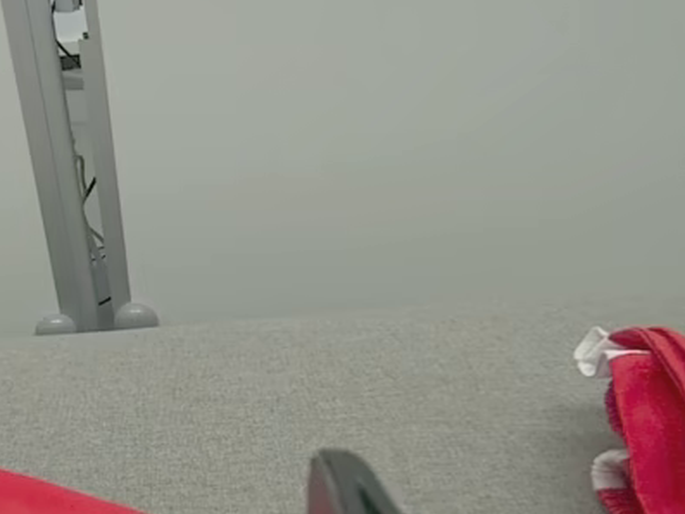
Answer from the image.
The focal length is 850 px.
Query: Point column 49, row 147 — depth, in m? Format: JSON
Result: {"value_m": 0.683}
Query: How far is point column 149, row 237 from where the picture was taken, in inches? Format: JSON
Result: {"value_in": 28.8}
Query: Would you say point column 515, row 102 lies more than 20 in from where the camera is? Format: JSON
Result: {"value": true}
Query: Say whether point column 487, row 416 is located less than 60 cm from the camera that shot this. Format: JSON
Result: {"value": true}
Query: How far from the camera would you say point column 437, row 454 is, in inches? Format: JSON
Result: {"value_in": 13.6}
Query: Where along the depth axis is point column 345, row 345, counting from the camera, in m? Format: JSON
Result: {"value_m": 0.441}
